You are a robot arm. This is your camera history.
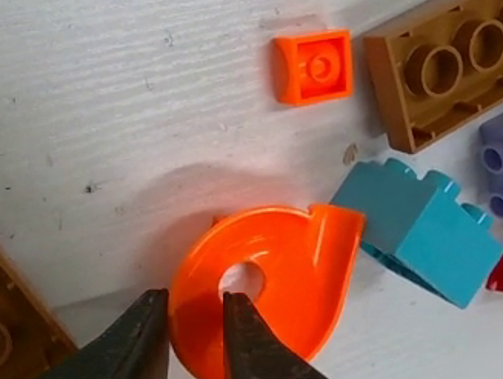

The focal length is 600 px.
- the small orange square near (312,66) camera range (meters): 0.146
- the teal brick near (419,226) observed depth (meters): 0.143
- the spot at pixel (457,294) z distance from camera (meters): 0.152
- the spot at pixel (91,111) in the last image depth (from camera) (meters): 0.132
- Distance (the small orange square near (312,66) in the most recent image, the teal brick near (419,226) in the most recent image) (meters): 0.045
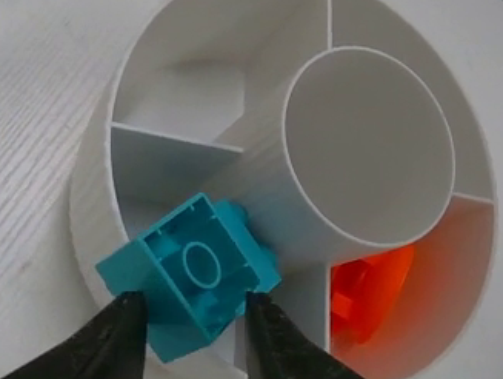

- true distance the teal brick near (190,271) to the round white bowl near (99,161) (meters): 0.044
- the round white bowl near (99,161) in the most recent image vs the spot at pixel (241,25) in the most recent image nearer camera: round white bowl near (99,161) in the most recent image
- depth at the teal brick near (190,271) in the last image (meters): 0.151
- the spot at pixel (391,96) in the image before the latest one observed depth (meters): 0.156
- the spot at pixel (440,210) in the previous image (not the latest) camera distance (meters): 0.145
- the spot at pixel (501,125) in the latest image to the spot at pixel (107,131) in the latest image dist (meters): 0.294
